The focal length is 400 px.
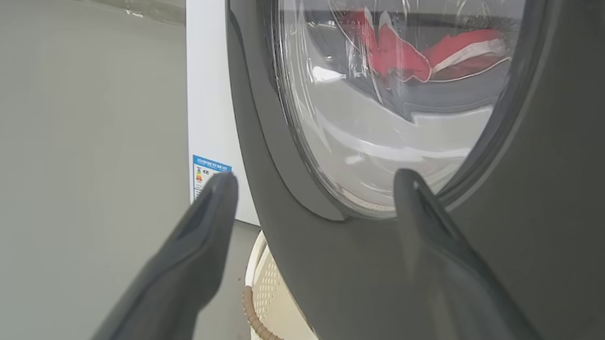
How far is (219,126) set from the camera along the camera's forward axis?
0.59m

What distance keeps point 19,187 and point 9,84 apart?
0.40 m

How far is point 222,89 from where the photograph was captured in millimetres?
548

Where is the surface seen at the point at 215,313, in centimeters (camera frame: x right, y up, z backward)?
(-12.4, -20.2, -59.8)

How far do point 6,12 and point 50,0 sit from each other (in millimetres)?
170

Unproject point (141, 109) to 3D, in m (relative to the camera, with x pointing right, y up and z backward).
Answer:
(-0.382, 0.141, -0.942)

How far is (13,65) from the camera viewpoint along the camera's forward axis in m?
1.03

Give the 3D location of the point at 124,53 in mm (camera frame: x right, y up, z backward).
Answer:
(-521, 335, -1138)

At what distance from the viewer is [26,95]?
3.055ft

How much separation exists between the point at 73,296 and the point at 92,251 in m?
0.08

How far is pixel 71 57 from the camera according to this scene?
3.599 ft

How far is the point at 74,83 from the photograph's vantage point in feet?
3.26

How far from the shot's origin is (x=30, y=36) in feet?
3.80

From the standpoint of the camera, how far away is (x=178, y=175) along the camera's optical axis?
799 millimetres

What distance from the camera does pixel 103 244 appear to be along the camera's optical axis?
0.67 meters

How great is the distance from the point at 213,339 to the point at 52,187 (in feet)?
1.36

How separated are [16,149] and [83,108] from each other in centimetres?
17.4
